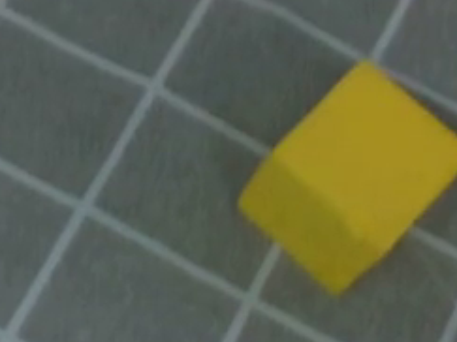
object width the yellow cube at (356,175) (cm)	4.9
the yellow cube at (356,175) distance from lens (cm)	26.1
